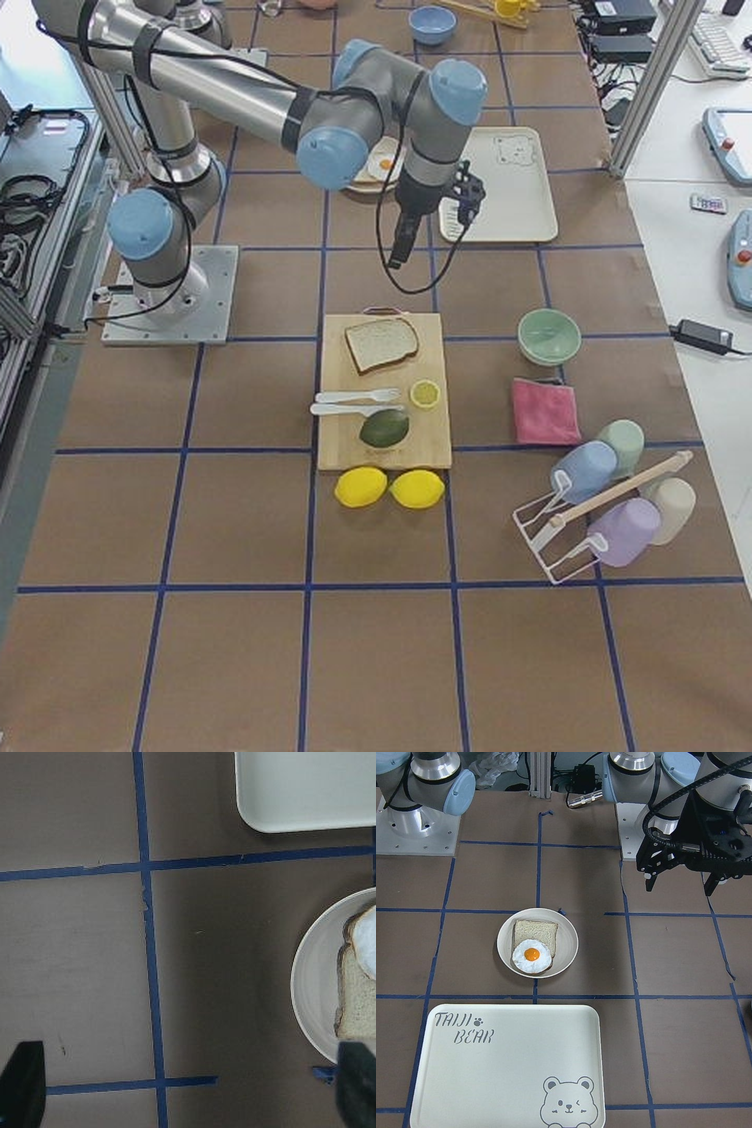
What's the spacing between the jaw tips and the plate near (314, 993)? 15.4 in
